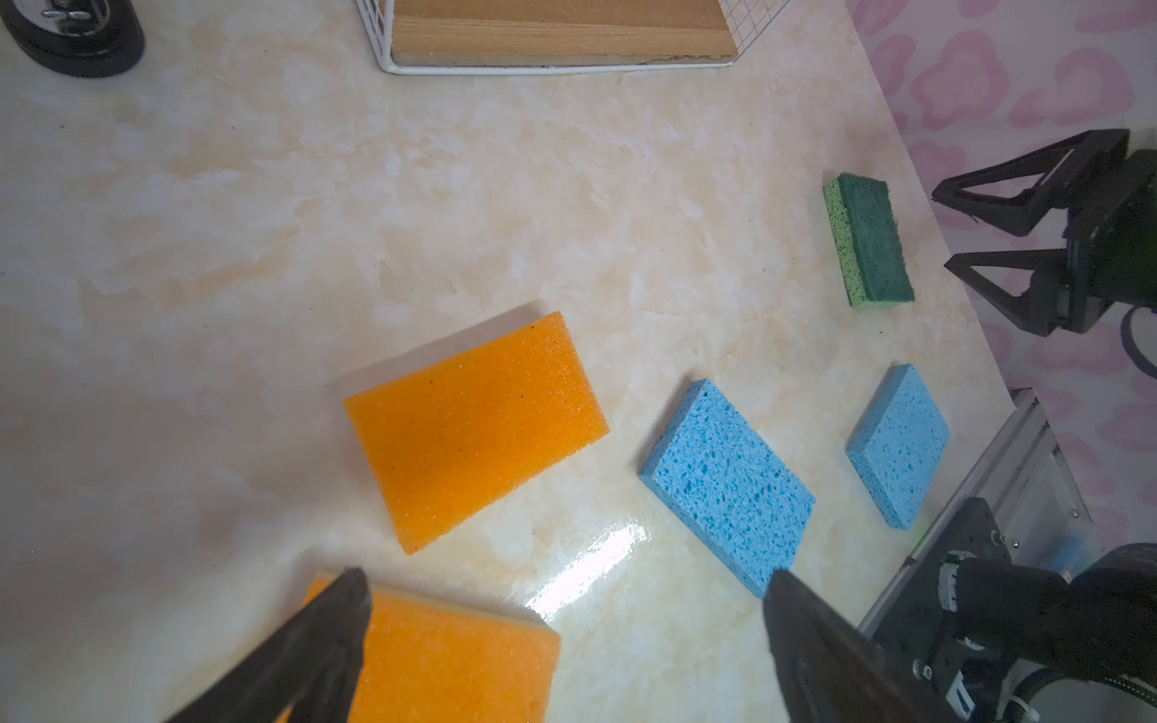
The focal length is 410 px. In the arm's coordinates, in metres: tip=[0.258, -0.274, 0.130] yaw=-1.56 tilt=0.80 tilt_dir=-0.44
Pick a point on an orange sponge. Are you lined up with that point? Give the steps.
Orange sponge: pixel (464, 428)
Spot straight below the gripper: (458, 527)
Error right in the image ~ -0.004 m
Error up in the image ~ 0.044 m
Image right, in the arm's axes = (cos(yaw), sin(yaw)) = (cos(-1.56), sin(-1.56)) = (0.011, -1.000)
Image up, in the arm's axes = (-sin(yaw), cos(yaw)) = (1.000, 0.011)
Move = error right * image right + error up * image up = -0.004 * (0.011, -1.000) + 0.044 * (1.000, 0.011) = (0.044, 0.004) m
Goal = tip + move = (0.258, -0.274) + (0.044, 0.004) = (0.302, -0.270) m
Length of the move = sqrt(0.044**2 + 0.004**2) = 0.044 m
Lined up (within 0.02 m)? 0.044 >= 0.02, so no
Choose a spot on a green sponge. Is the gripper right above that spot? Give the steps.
Green sponge: pixel (869, 252)
Spot straight below the gripper: (458, 527)
Error right in the image ~ 0.352 m
Error up in the image ~ 0.201 m
Image right, in the arm's axes = (cos(yaw), sin(yaw)) = (cos(-1.56), sin(-1.56)) = (0.011, -1.000)
Image up, in the arm's axes = (-sin(yaw), cos(yaw)) = (1.000, 0.011)
Move = error right * image right + error up * image up = 0.352 * (0.011, -1.000) + 0.201 * (1.000, 0.011) = (0.205, -0.350) m
Goal = tip + move = (0.258, -0.274) + (0.205, -0.350) = (0.463, -0.624) m
Length of the move = sqrt(0.205**2 + (-0.350)**2) = 0.406 m
Lined up (within 0.02 m)? 0.406 >= 0.02, so no
